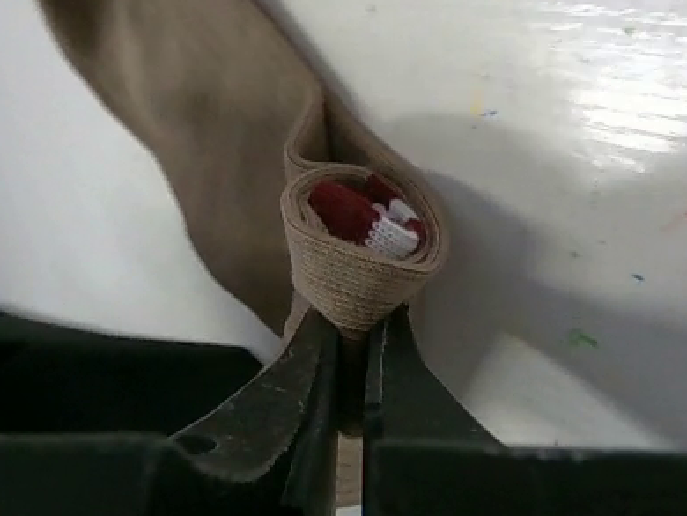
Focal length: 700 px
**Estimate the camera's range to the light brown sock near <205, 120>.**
Approx. 20.6 centimetres.

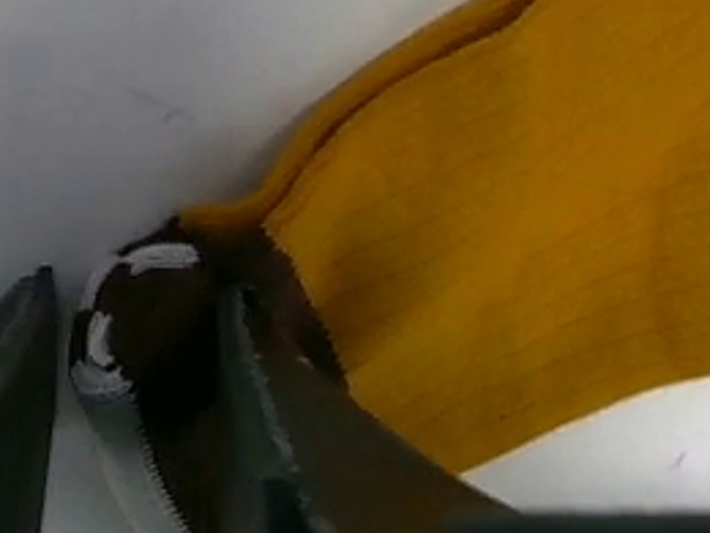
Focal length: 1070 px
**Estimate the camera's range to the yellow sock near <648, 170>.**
Approx. 18.5 centimetres.

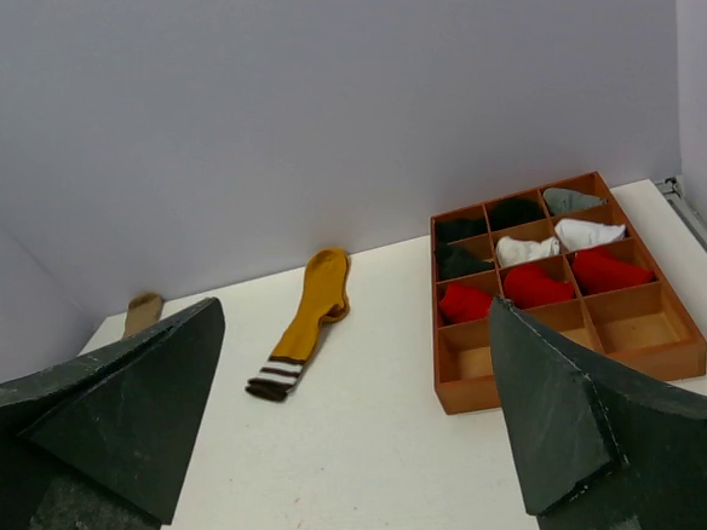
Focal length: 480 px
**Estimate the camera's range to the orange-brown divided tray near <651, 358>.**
Approx. 44.4 centimetres.

